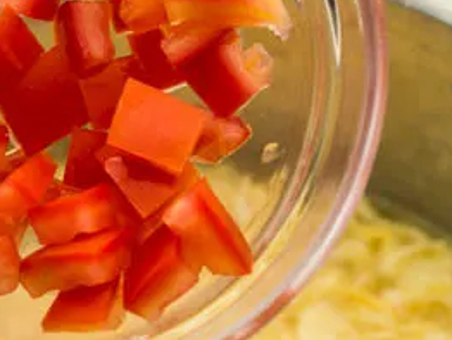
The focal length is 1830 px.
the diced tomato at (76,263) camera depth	30.8 cm
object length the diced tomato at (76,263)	1.9 cm
